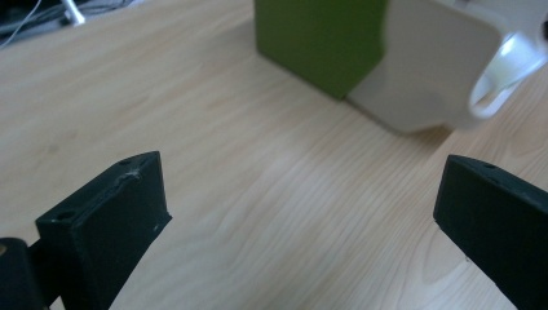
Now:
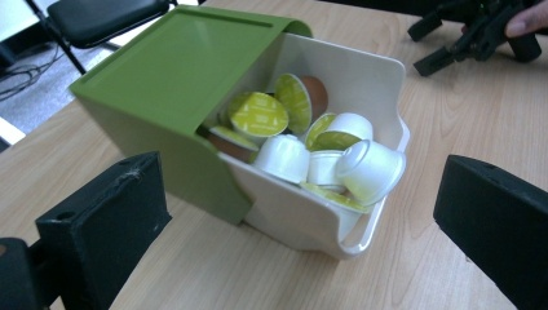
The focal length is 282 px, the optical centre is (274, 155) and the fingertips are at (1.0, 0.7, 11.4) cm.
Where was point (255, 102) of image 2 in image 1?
out of view
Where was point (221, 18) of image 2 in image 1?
out of view
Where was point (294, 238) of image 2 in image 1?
[403, 111]
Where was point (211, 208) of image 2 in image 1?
[317, 79]
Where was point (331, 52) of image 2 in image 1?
out of view
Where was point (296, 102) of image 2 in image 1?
out of view
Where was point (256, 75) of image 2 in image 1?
out of view
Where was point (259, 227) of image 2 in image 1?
[363, 103]
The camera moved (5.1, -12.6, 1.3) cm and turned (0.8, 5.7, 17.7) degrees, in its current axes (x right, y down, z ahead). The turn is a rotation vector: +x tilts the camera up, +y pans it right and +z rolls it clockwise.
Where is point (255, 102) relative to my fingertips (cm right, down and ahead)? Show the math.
Same point in image 1: out of view, so can't triangulate
Depth ≈ 25.2 cm
Right of the camera = (x - centre x) * depth / focal length = (255 - 274) * 25.2 / 282 = -1.7 cm
Down from the camera = (y - centre y) * depth / focal length = (102 - 155) * 25.2 / 282 = -4.7 cm
From the fingertips = (right, down, depth) - fingertips = (-1.7, -4.7, 25.2) - (1.0, 0.7, 11.4) = (-2.7, -5.4, 13.8) cm
Is that point where the fingertips would close? no
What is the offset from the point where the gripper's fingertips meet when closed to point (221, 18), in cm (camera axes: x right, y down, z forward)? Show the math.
Same point in image 1: out of view, so can't triangulate
Depth ≈ 24.9 cm
Right of the camera = (x - centre x) * depth / focal length = (221 - 274) * 24.9 / 282 = -4.7 cm
Down from the camera = (y - centre y) * depth / focal length = (18 - 155) * 24.9 / 282 = -12.1 cm
From the fingertips = (right, down, depth) - fingertips = (-4.7, -12.1, 24.9) - (1.0, 0.7, 11.4) = (-5.7, -12.8, 13.5) cm
Is that point where the fingertips would close? no
